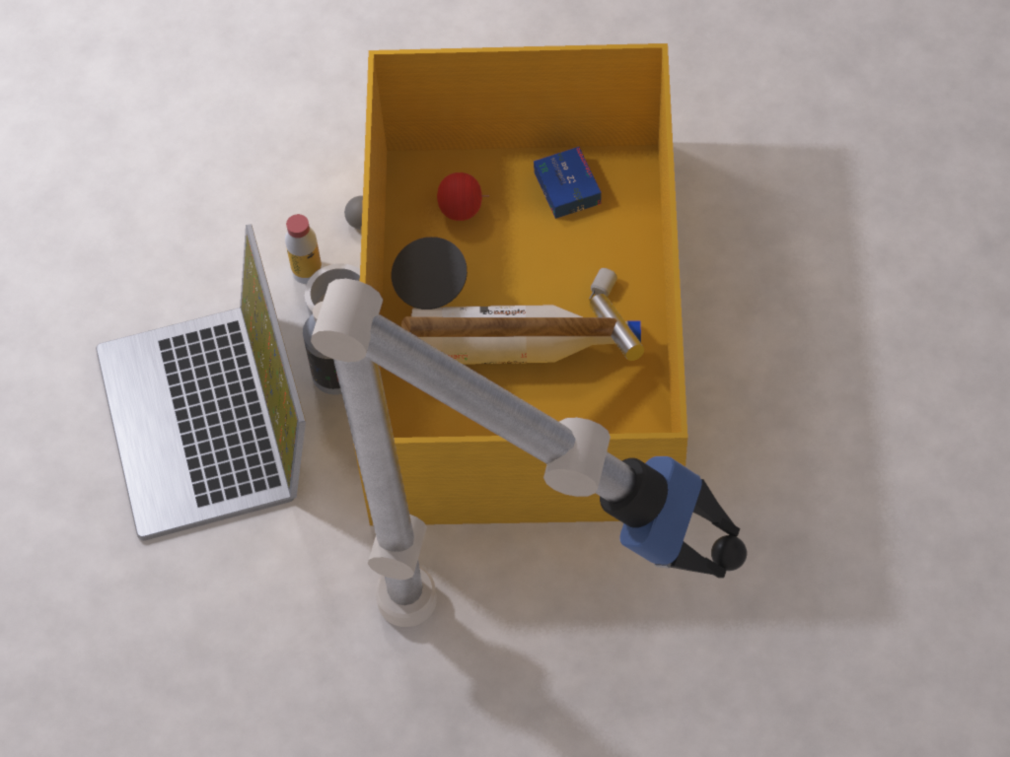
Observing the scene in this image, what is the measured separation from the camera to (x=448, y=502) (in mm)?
2736

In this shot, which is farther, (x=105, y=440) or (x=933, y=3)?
(x=933, y=3)

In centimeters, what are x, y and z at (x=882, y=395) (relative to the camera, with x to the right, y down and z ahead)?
(49.7, 2.3, 286.3)

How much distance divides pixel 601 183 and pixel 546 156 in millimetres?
90

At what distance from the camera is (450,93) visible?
2975mm

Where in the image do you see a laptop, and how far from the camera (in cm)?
(206,413), 287.0 cm

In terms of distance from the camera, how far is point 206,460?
111.59 inches

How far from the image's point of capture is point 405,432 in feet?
9.374

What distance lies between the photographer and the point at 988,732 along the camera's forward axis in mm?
2622

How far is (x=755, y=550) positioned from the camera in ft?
9.042

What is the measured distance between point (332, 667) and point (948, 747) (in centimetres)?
75.6

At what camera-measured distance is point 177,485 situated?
2.819 m

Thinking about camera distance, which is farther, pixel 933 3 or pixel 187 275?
pixel 933 3

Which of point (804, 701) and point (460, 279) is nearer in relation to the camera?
point (804, 701)

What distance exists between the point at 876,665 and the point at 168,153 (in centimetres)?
123.5

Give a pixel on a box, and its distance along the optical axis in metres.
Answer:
[567, 182], 3.015 metres

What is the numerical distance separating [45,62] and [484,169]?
0.681m

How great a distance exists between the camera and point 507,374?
2.897m

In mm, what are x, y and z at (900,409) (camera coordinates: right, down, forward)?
(519, 41, 2852)
